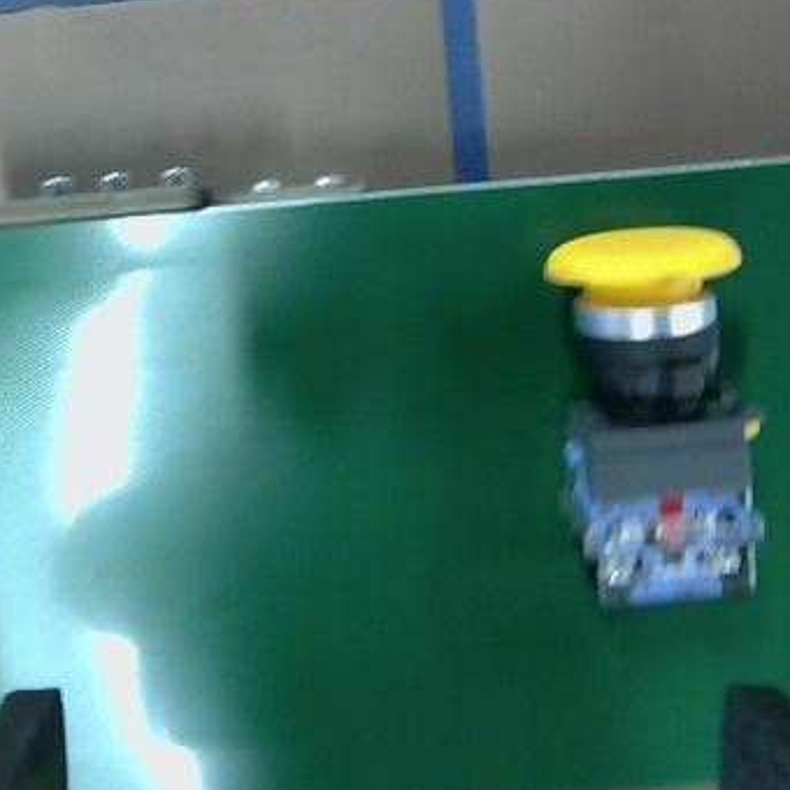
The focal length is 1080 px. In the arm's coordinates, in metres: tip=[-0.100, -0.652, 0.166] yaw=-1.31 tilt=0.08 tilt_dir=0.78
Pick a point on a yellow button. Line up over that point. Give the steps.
Yellow button: at (663, 266)
Where the gripper would land: (390, 539)
Error right in the picture: about 0.062 m
Error up in the picture: about 0.064 m
Picture right, in the arm's axes = (cos(yaw), sin(yaw)) = (cos(-1.31), sin(-1.31)) = (0.258, -0.966)
Picture up, in the arm's axes = (-sin(yaw), cos(yaw)) = (0.966, 0.258)
Move = error right * picture right + error up * picture up = 0.062 * (0.258, -0.966) + 0.064 * (0.966, 0.258) = (0.078, -0.043) m
Target = tip + move = (-0.100, -0.652) + (0.078, -0.043) = (-0.022, -0.695) m
Length of the move = sqrt(0.078^2 + (-0.043)^2) = 0.089 m
Already lined up (within 0.02 m)? 0.089 >= 0.02, so no
